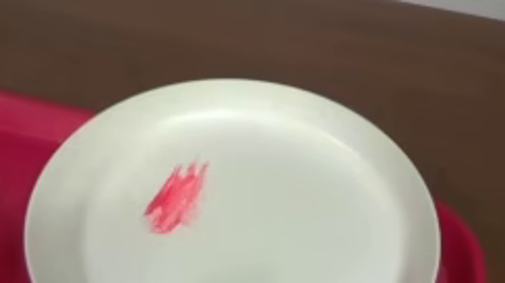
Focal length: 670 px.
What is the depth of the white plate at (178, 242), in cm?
30.2
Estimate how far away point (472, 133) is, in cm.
45.3
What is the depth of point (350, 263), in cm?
32.0
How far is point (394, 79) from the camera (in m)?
0.501
